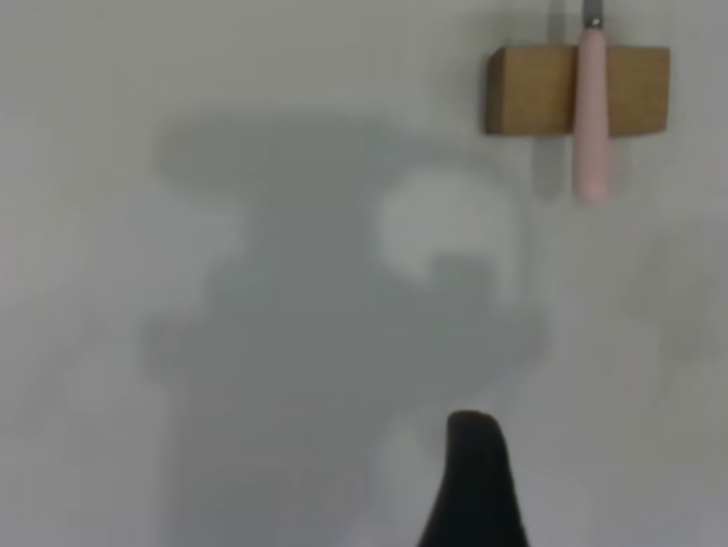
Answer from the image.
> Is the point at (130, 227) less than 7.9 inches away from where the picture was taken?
no
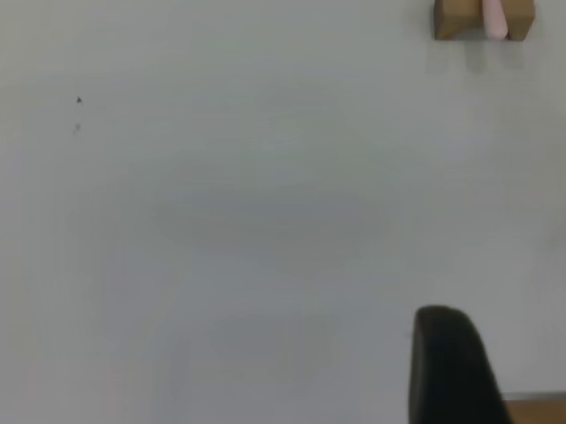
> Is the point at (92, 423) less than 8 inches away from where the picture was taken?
no
